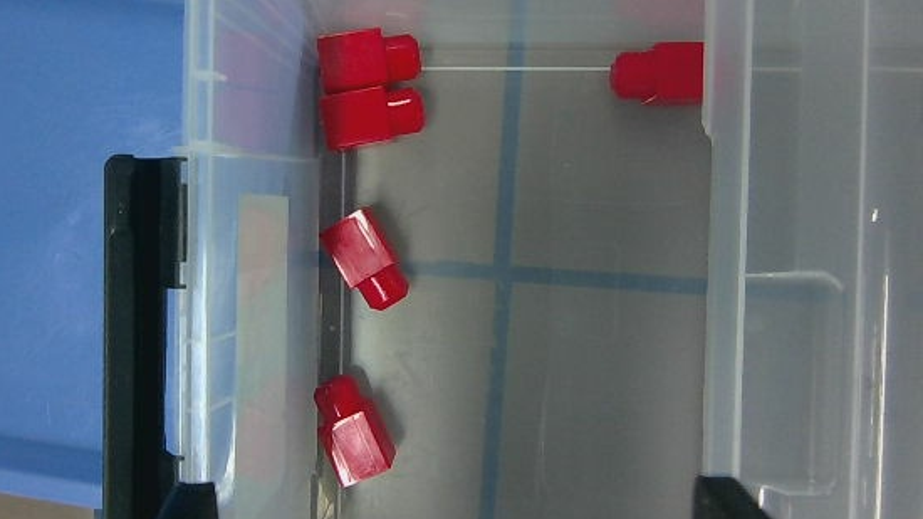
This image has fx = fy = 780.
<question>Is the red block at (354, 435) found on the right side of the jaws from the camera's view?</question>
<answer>Nope.</answer>
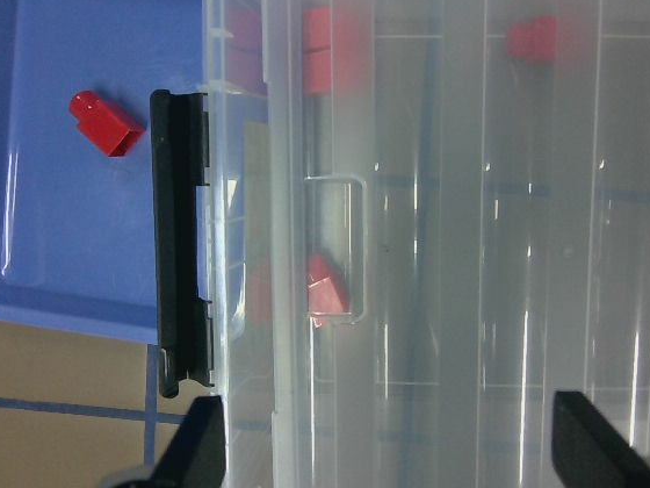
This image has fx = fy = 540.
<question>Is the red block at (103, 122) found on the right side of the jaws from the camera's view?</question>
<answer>Nope.</answer>
